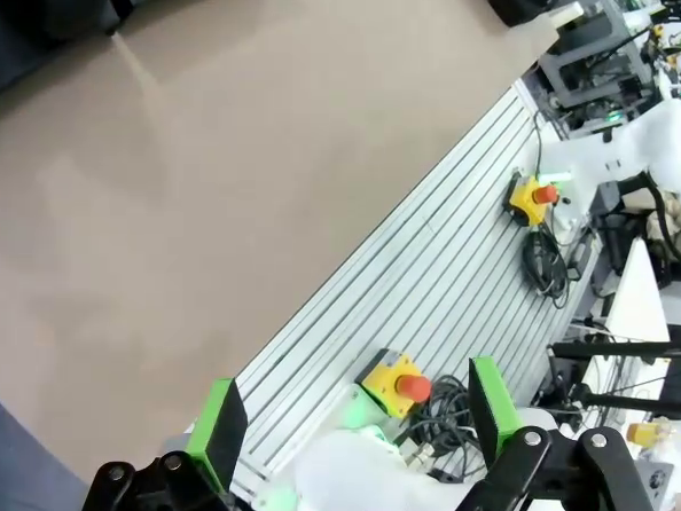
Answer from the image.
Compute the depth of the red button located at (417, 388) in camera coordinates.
555 mm
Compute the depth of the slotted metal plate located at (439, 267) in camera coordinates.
722 mm
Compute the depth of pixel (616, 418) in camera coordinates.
941 mm
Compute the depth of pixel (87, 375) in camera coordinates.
315 mm
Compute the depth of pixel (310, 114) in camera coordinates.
451 mm
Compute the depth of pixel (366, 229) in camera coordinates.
481 mm
